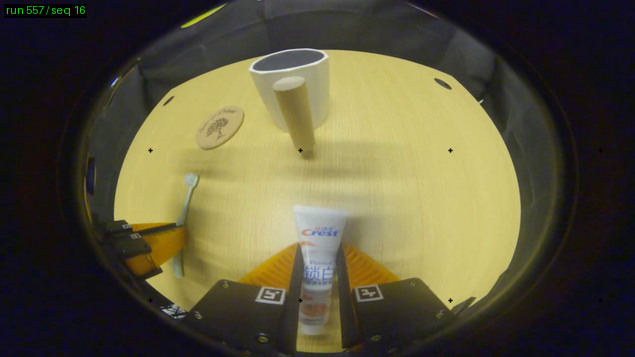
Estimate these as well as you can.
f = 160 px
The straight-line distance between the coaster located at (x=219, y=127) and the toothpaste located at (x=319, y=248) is 0.235 m.
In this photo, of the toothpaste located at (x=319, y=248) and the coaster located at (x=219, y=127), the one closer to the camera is the toothpaste.
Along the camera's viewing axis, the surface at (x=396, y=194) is 0.158 m out.
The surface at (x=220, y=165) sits 0.180 m from the camera.
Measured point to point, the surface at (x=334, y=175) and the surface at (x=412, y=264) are 0.146 m apart.
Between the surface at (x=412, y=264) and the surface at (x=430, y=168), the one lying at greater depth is the surface at (x=430, y=168).
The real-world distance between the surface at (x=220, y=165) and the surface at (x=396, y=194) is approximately 0.219 m.
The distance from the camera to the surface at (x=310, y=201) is 0.161 m.
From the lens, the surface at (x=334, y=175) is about 0.169 m away.
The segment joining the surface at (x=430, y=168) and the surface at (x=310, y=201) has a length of 0.155 m.
